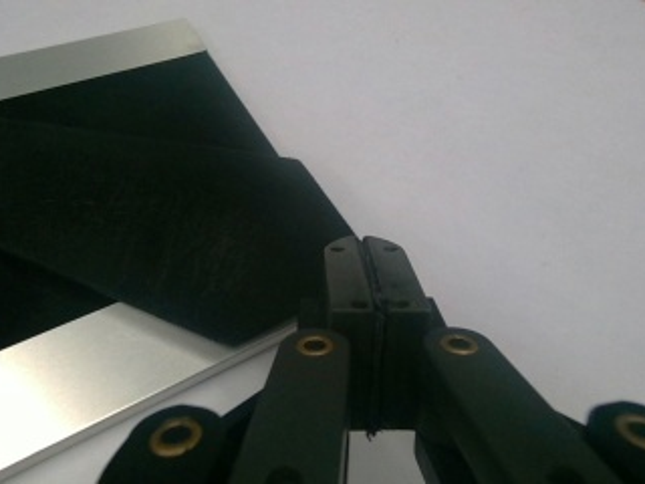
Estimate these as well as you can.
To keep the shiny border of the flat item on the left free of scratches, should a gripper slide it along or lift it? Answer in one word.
Lift

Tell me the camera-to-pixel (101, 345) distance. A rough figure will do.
Maybe 5 inches.

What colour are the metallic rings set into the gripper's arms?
Brass or gold

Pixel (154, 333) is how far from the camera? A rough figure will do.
It's roughly 4 inches from the lens.

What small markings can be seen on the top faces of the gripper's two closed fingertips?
They have small, round, dark holes in them.

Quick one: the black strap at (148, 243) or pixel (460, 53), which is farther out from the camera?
Pixel (460, 53), it's more distant.

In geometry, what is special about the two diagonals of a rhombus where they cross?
They bisect each other at right angles.

